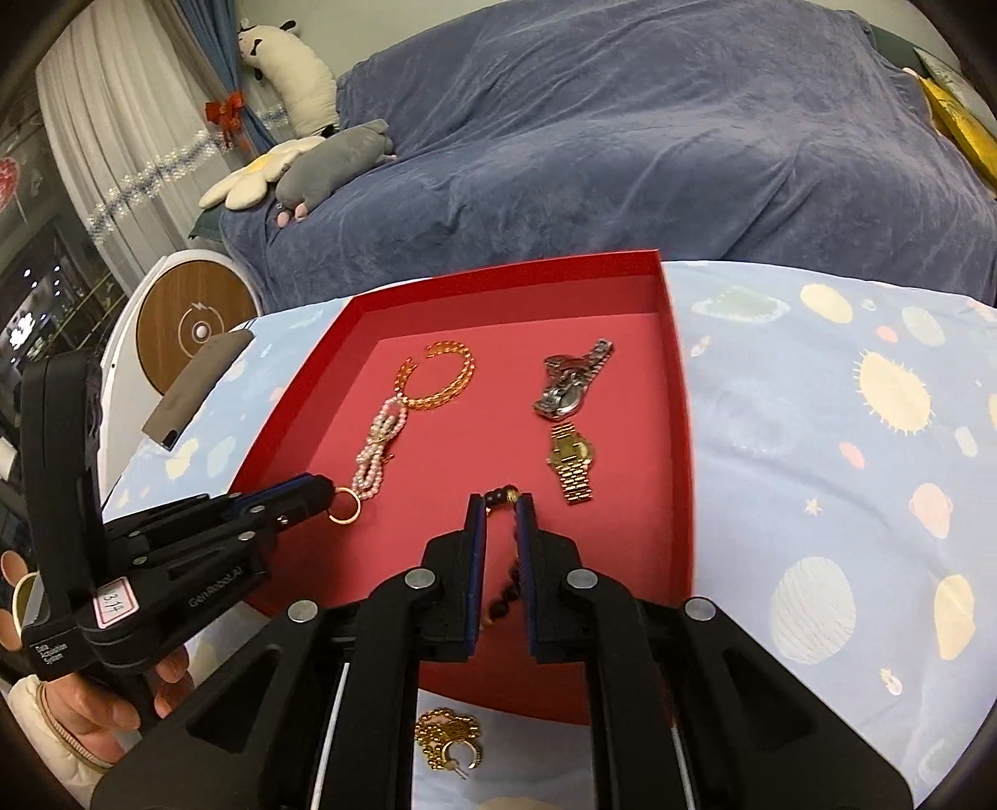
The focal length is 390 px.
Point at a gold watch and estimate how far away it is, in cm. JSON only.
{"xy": [572, 453], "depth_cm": 18.0}
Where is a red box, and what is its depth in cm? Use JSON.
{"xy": [486, 440], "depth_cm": 21.9}
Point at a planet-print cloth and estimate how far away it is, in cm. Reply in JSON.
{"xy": [808, 510], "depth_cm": 13.0}
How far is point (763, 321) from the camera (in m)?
0.208
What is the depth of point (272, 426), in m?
0.221
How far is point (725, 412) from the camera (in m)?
0.178
